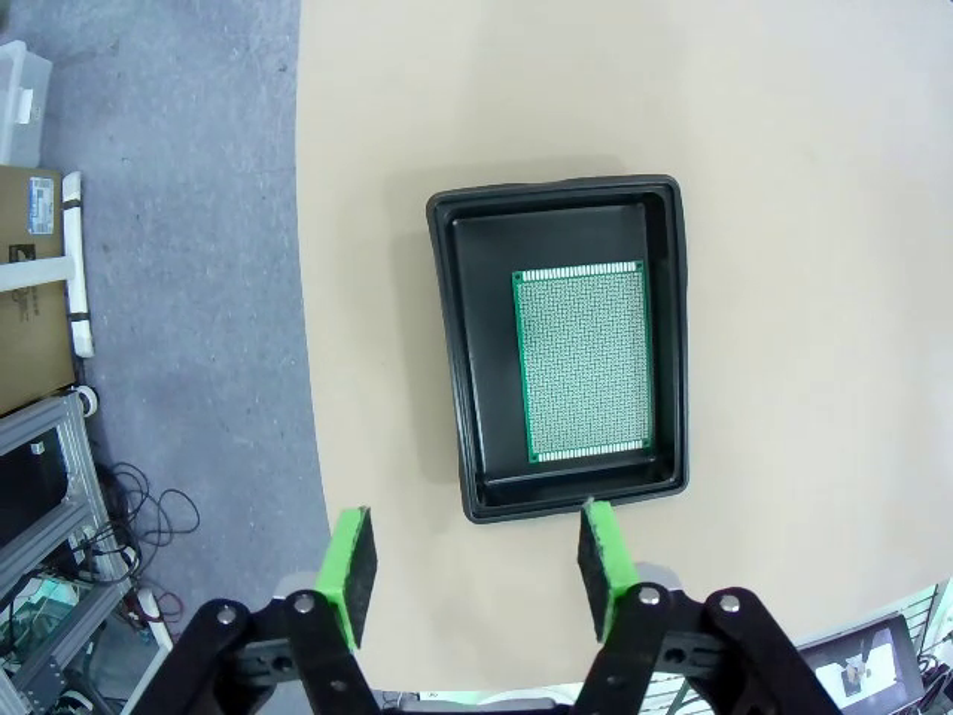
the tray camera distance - 0.316 m.
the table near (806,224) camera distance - 0.305 m.
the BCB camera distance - 0.319 m.
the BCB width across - 0.082 m.
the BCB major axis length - 0.120 m.
